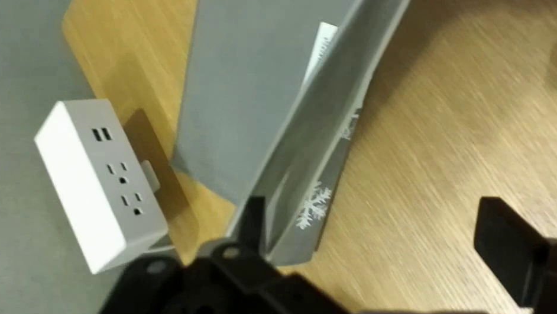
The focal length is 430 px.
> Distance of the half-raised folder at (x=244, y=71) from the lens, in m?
Estimated at 0.343 m.
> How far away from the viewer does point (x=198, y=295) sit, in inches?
Somewhere near 4.4 in.
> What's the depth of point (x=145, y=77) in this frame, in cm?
About 44.5 cm from the camera.
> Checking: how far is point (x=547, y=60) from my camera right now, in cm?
Estimated at 23.0 cm.
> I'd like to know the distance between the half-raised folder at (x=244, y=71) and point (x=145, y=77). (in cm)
That's roughly 14.9 cm.
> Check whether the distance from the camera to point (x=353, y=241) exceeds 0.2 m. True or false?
True
